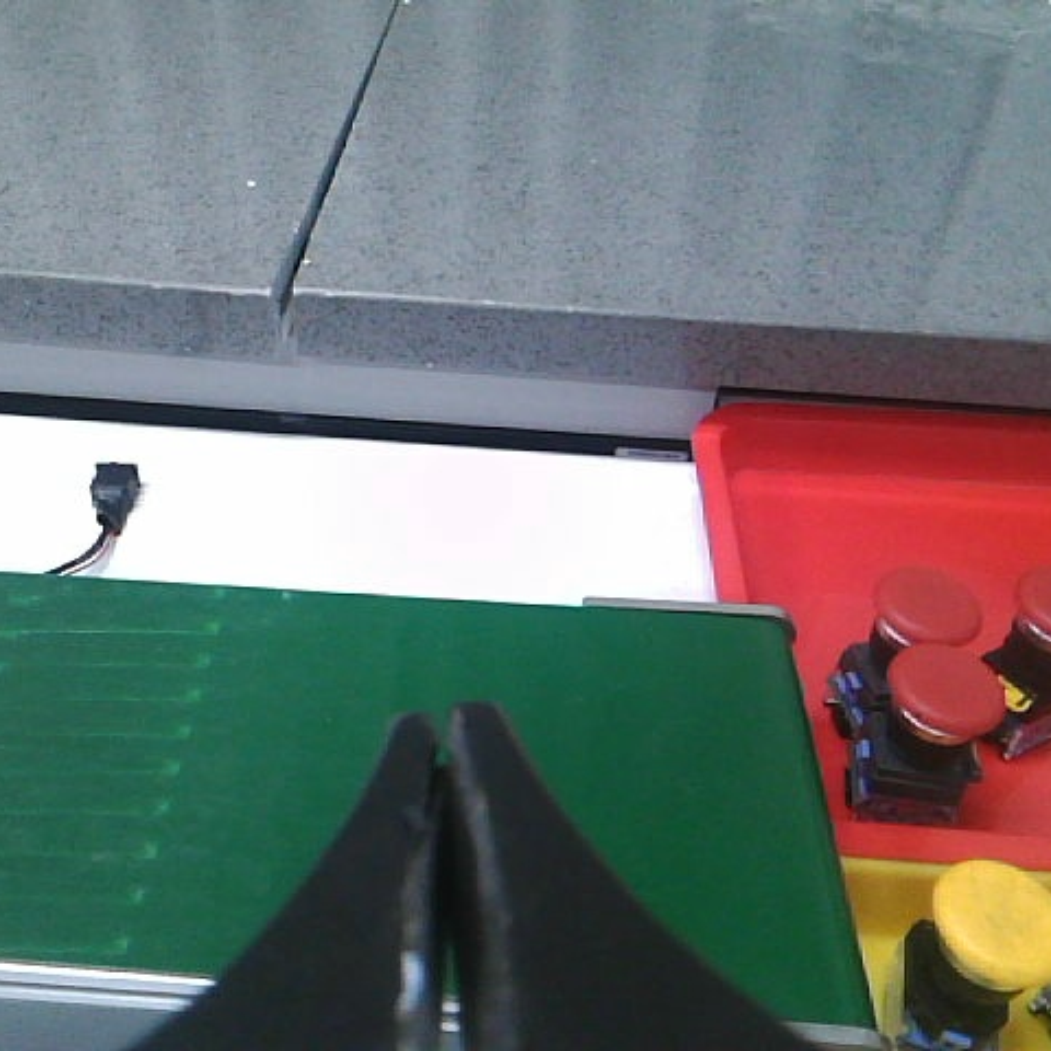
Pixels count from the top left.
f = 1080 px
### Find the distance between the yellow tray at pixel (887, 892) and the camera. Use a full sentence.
The yellow tray at pixel (887, 892) lies at roughly 375 millimetres from the camera.

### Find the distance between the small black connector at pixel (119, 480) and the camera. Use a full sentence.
The small black connector at pixel (119, 480) lies at roughly 537 millimetres from the camera.

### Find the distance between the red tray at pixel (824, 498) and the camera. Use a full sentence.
The red tray at pixel (824, 498) lies at roughly 554 millimetres from the camera.

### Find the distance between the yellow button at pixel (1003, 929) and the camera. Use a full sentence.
The yellow button at pixel (1003, 929) lies at roughly 308 millimetres from the camera.

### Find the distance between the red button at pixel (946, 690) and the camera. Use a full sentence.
The red button at pixel (946, 690) lies at roughly 368 millimetres from the camera.

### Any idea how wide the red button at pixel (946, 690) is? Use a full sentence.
A grasp on the red button at pixel (946, 690) requires a jaw opening of about 35 millimetres.

